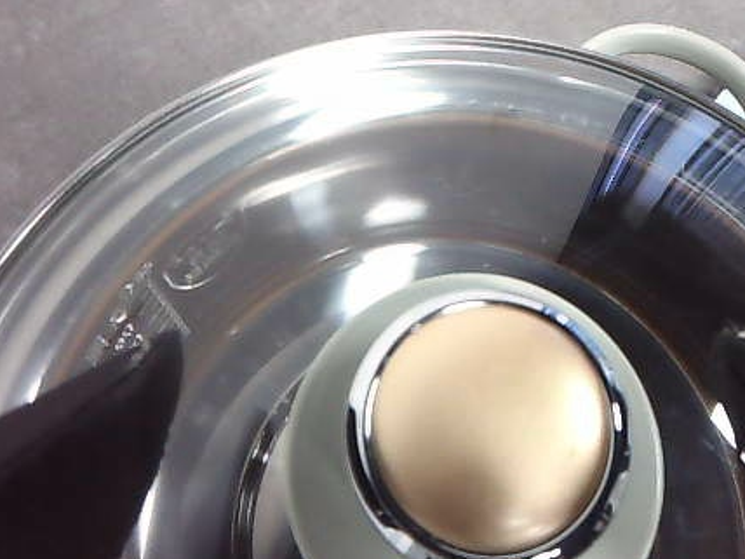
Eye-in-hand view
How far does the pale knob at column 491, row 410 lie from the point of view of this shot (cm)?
13.0
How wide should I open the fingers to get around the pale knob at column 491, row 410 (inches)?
1.5
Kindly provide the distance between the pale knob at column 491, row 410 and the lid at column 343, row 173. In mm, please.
117
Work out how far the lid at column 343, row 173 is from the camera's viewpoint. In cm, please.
23.2
